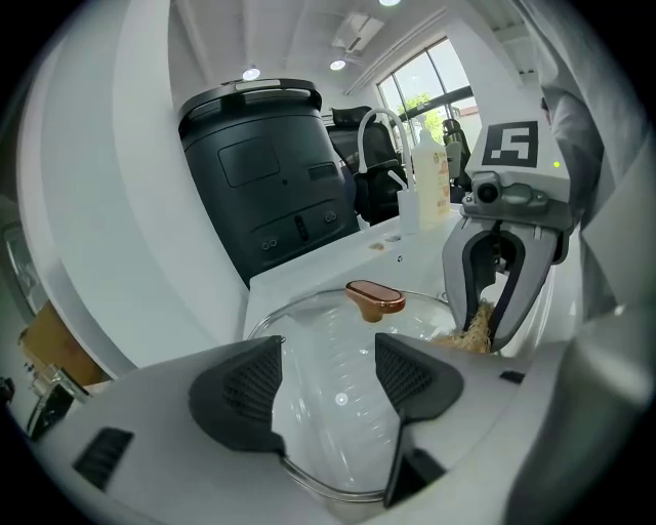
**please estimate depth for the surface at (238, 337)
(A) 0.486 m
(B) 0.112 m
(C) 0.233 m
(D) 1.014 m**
C

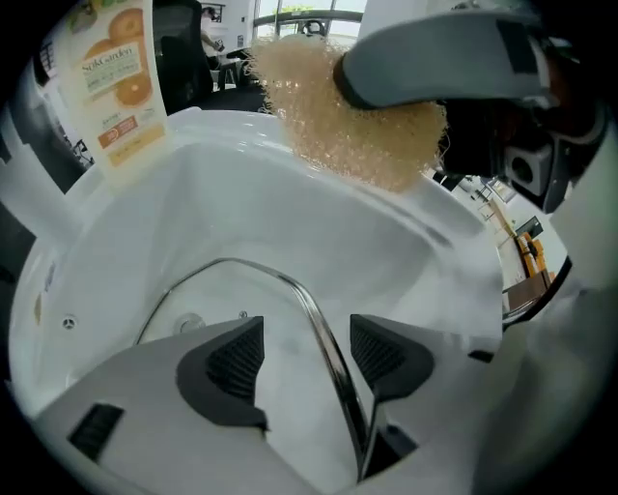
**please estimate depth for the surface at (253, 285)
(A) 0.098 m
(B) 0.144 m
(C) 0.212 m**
C

